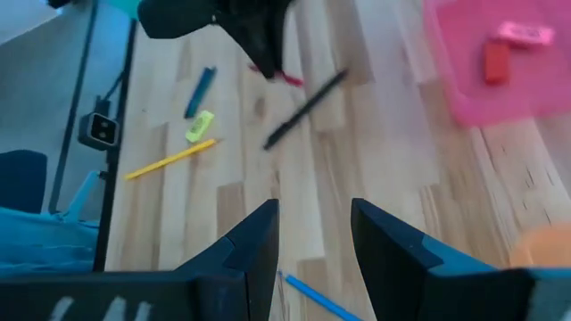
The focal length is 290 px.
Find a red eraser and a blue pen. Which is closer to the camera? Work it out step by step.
Red eraser: at (496, 49), depth ≈ 30.5 cm
Blue pen: at (209, 72), depth ≈ 44.9 cm
Depths: 30.5 < 44.9
Closer to the camera: red eraser
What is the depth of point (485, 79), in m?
0.30
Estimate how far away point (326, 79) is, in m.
0.38
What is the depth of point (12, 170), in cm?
106.6
